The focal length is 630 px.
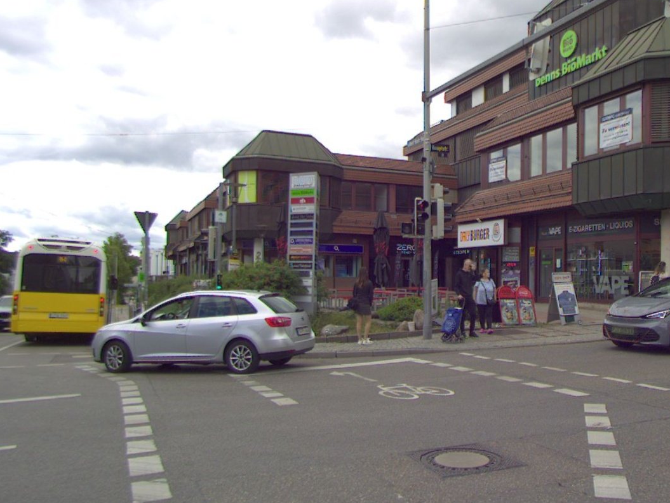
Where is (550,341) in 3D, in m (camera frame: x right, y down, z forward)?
(4.53, 1.82, 12.66)

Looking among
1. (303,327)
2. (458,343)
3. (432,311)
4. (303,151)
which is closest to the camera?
(303,327)

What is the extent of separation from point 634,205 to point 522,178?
5.78 metres

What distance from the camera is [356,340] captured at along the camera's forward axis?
14.1 metres

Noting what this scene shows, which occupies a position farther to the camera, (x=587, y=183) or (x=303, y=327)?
(x=587, y=183)

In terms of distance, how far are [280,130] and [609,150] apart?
22554 mm

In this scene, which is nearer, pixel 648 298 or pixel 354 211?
pixel 648 298

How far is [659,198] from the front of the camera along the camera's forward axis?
56.8ft

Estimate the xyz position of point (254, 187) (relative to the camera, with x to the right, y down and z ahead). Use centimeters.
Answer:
(-429, -336, 3552)

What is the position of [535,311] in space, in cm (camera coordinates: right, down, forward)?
(627, 180, 1895)

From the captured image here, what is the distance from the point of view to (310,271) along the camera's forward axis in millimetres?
16787

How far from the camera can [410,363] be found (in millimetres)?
10755

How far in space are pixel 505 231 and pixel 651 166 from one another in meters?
8.65

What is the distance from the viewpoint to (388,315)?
57.2ft

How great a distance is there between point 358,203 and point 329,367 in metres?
28.0

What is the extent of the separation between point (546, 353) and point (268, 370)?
16.2 ft

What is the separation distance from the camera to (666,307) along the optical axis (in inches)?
438

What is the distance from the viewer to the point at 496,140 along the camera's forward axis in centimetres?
2663

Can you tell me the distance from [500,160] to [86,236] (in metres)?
16.2

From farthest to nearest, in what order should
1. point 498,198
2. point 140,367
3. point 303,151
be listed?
point 303,151 → point 498,198 → point 140,367

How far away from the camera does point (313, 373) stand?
10219mm

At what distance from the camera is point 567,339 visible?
43.1 ft

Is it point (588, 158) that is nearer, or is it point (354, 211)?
point (588, 158)
